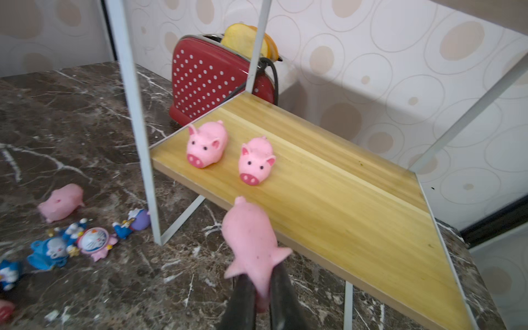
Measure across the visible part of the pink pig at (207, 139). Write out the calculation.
True size ≈ 4.0 cm
Edges: (207, 122), (207, 165)
Size in pixels = 165 - 122 = 43 px
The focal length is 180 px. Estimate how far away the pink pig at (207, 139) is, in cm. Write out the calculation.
Distance = focal length · true size / size in pixels = 180 · 4.0 / 43 = 16.7 cm
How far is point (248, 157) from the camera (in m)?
0.16
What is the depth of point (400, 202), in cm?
21.6
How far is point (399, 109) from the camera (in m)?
0.43
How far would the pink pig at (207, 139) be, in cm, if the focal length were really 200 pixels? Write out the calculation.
Distance = focal length · true size / size in pixels = 200 · 4.0 / 43 = 18.6 cm
